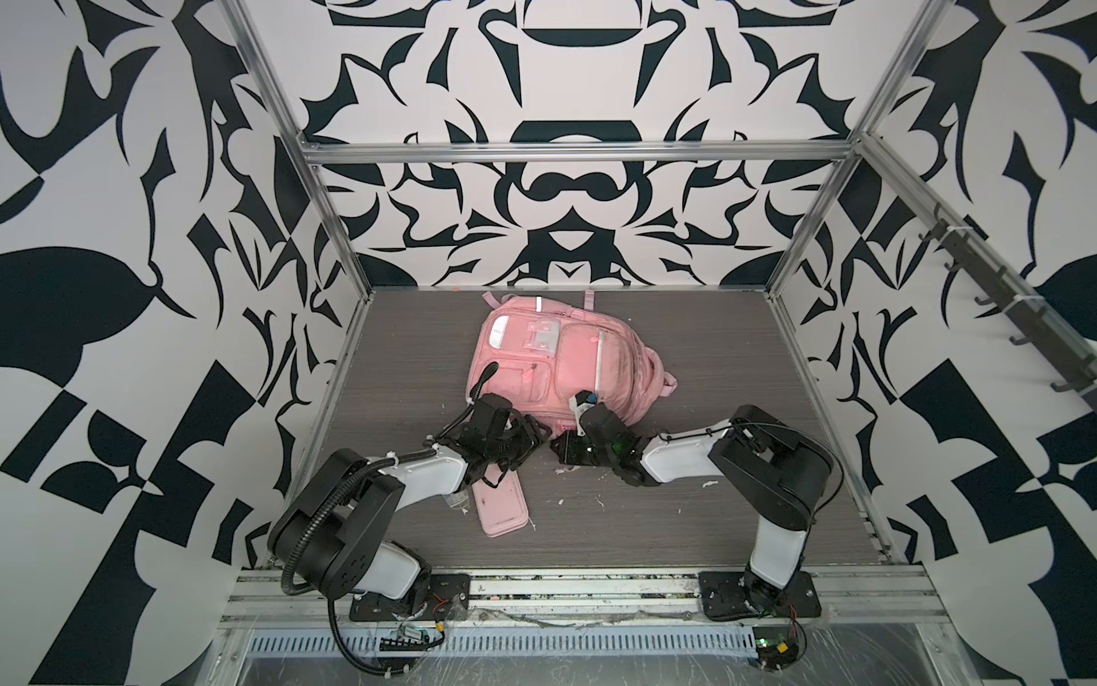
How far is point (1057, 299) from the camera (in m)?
0.588
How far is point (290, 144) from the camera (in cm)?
92.4
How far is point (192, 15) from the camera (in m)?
0.688
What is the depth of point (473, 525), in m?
0.834
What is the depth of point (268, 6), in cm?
76.3
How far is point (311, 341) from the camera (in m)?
1.020
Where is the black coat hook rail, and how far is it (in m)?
(1035, 325), 0.560 m
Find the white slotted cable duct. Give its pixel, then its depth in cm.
(669, 641), 71.8 cm
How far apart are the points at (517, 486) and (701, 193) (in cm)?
80.8
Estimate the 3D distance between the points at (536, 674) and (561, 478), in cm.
32.3
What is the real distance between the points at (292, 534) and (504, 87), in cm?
83.5
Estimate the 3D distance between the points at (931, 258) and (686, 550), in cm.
69.6
